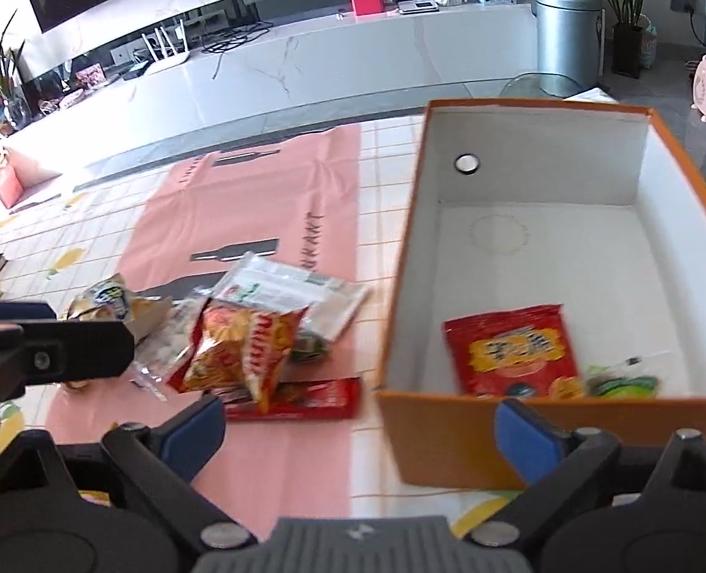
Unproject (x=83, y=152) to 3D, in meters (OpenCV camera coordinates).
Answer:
(-1.237, -0.618, 1.788)

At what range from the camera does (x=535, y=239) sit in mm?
394

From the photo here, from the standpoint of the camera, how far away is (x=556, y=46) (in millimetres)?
1350

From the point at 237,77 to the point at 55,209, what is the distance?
1168mm

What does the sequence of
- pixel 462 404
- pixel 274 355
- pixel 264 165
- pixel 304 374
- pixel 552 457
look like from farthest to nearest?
pixel 264 165
pixel 304 374
pixel 274 355
pixel 462 404
pixel 552 457

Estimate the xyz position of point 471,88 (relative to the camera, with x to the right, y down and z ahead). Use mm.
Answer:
(442, -749, 1586)

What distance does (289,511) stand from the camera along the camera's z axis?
26.5 centimetres

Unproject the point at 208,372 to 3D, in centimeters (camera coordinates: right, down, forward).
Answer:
(-9.8, 5.8, 29.8)

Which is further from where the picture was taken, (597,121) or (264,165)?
(264,165)

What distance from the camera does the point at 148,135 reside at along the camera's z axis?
5.757 feet

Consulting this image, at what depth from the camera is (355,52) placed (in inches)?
61.56

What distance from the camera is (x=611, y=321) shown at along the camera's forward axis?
0.318m

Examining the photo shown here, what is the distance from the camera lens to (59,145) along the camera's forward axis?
175.5 centimetres

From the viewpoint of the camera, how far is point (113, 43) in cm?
168.9

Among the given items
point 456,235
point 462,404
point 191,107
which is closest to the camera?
point 462,404

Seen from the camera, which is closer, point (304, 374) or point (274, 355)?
point (274, 355)

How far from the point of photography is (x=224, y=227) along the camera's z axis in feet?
1.634

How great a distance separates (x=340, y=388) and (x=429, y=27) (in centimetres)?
158.4

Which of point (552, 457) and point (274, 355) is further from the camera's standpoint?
point (274, 355)

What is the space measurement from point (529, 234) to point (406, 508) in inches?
10.50

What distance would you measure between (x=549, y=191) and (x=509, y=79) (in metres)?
1.455

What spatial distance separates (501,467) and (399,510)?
0.071m

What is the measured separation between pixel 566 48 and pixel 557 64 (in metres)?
0.076
